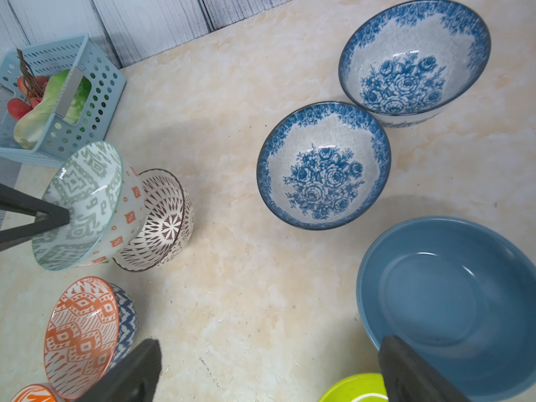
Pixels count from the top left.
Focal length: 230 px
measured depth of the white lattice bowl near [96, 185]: 24.1 cm
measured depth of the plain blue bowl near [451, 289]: 18.7 cm
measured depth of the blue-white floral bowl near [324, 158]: 25.9 cm
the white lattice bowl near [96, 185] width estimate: 12.1 cm
